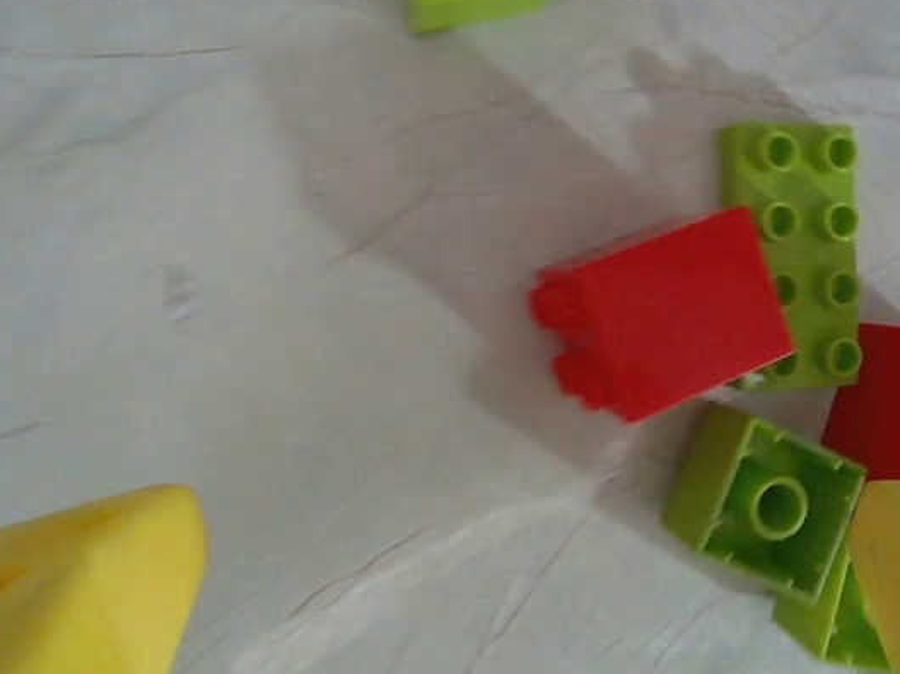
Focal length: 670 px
Query: Before I pick it up, is the red lego at (665, 314) wider than 6cm? (yes/no)
Result: no
Query: How much length does the red lego at (665, 314) have? Round it.
Result: approx. 5cm
Query: Range to the red lego at (665, 314)? Round it.
Result: approx. 13cm
